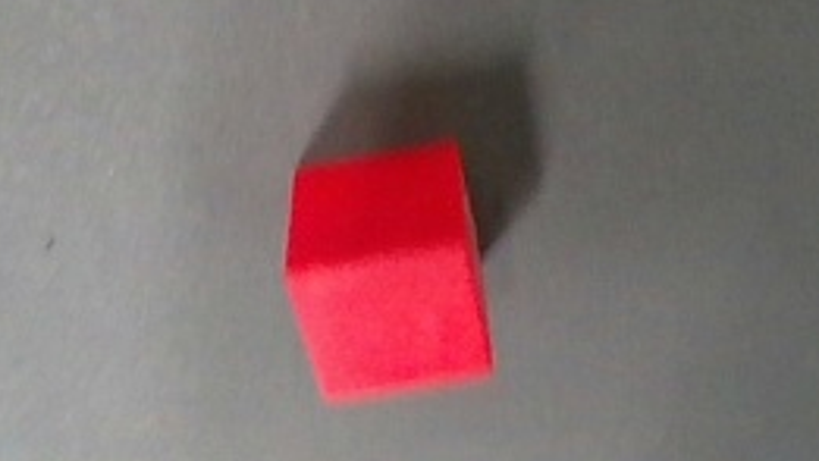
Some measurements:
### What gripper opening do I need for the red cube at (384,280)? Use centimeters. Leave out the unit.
3.6

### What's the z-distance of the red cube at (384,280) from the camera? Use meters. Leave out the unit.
0.229

